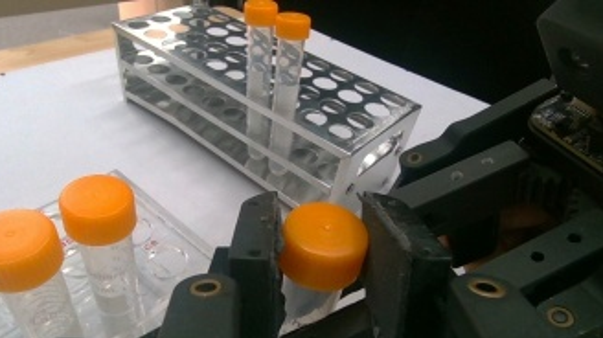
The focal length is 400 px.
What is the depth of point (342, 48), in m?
0.555
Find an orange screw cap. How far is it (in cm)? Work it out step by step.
Pixel: (96, 202)
Edges: (97, 175), (97, 245)
Apparent size = 245 - 175 = 70 px
Actual size: about 2.1 cm
Distance = focal length * actual size / apparent size = 400 * 2.1 / 70 = 12.0 cm
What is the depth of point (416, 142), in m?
0.403
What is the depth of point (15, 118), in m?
0.341
